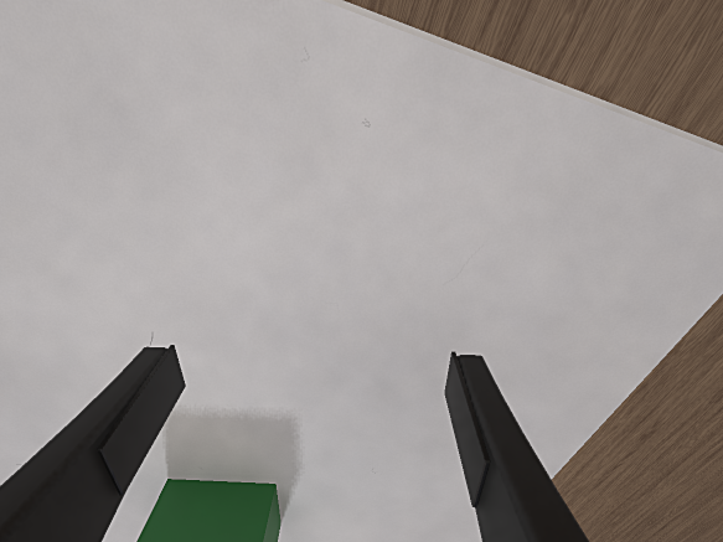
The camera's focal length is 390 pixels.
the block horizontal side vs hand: left
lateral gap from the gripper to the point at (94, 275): 9.7 cm left
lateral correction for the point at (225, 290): left
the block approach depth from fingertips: 2.9 cm
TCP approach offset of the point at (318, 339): 6.1 cm
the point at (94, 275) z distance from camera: 15.8 cm
